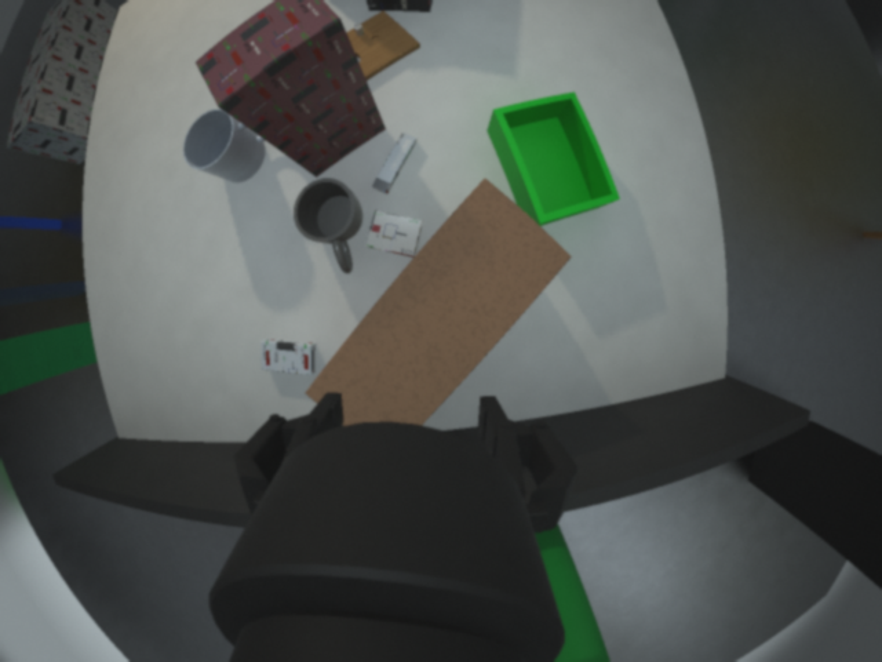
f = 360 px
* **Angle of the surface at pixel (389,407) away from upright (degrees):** 90
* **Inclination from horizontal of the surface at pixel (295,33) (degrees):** 0
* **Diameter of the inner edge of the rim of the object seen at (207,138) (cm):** 7.5
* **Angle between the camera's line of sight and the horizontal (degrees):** 81
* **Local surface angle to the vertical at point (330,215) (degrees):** 90
